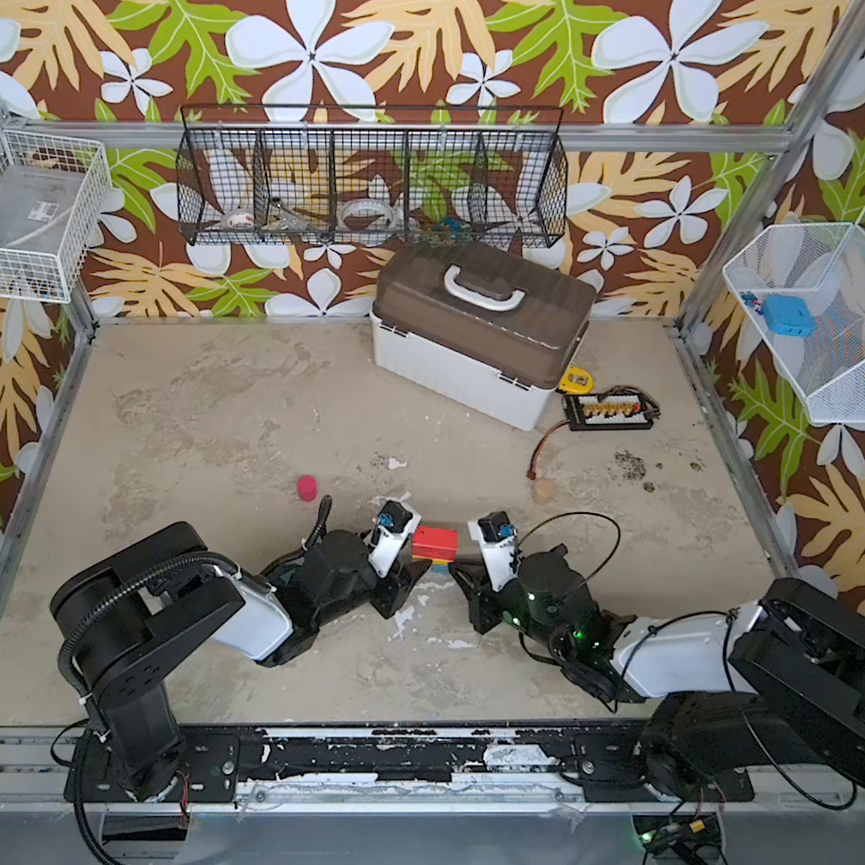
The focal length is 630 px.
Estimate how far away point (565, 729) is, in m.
0.786
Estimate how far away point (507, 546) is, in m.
0.771
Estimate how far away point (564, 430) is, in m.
1.069
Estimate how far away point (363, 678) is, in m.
0.823
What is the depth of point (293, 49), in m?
0.858
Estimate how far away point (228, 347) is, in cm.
119.3
